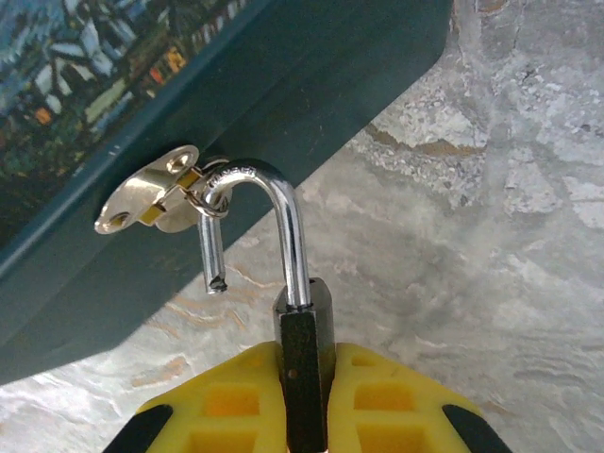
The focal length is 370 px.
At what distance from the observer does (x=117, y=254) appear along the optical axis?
88mm

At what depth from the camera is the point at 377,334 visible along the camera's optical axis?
0.114 meters

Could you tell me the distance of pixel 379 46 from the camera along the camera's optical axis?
3.46 inches

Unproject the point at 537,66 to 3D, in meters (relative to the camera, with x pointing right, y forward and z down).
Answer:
(0.070, 0.109, -0.048)

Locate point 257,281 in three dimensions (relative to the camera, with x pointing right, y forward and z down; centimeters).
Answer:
(-1.6, 12.5, 1.9)

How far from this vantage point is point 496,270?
0.107 m

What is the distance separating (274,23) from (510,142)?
0.083m

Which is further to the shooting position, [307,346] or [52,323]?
[52,323]

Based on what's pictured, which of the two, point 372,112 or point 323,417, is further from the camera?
point 372,112

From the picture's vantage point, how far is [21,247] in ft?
0.205

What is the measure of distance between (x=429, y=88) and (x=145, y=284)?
107 mm

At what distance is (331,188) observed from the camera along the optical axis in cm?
12.2

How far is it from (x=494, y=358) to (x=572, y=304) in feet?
0.085

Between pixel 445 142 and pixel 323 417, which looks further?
pixel 445 142

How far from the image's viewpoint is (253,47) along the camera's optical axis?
0.201 feet

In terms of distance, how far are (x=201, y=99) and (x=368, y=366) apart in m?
0.063

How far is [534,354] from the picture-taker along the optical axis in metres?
0.103

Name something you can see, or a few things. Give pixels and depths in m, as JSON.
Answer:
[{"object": "tiny dark metal padlock", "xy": [302, 377], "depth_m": 0.067}]
